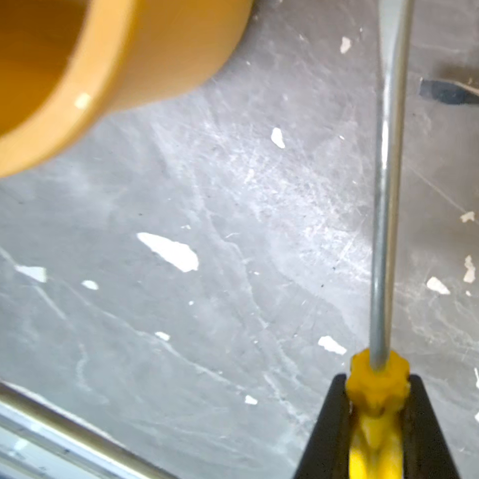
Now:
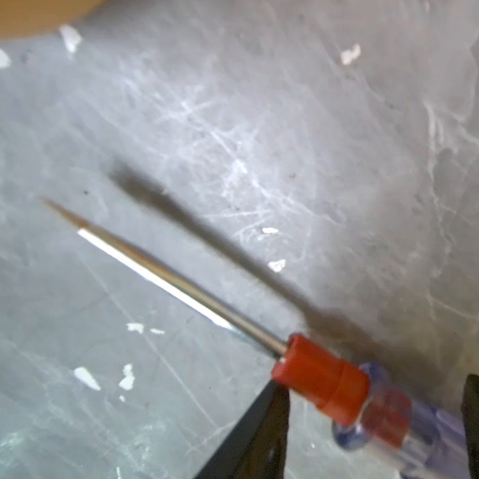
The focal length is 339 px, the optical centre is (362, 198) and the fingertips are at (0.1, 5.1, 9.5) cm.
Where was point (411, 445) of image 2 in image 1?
out of view
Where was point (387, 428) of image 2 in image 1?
out of view
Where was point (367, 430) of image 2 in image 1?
out of view
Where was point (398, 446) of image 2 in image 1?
out of view
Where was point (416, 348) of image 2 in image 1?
out of view
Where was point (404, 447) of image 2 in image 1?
out of view
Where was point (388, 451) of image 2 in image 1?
out of view
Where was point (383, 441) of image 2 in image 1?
out of view
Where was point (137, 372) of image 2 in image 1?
[476, 261]
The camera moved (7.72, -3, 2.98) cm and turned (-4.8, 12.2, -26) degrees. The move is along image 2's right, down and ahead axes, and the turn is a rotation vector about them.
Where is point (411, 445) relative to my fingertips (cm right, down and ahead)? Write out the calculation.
Same point in image 1: out of view, so can't triangulate
Depth by eye: about 8.9 cm
Right of the camera: about 1.3 cm
Down from the camera: about 6.1 cm
From the fingertips = (right, down, depth) - fingertips = (1.3, 6.1, 8.9) - (0.1, 5.1, 9.5) = (1.2, 1.0, -0.6) cm
Is that point where the fingertips would close? yes
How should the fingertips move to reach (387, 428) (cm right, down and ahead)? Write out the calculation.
Same point in image 1: out of view, so can't triangulate
Depth by eye: about 8.7 cm
Right of the camera: about 0.7 cm
Down from the camera: about 5.5 cm
From the fingertips = (right, down, depth) - fingertips = (0.7, 5.5, 8.7) - (0.1, 5.1, 9.5) = (0.6, 0.4, -0.8) cm
Is that point where the fingertips would close? yes
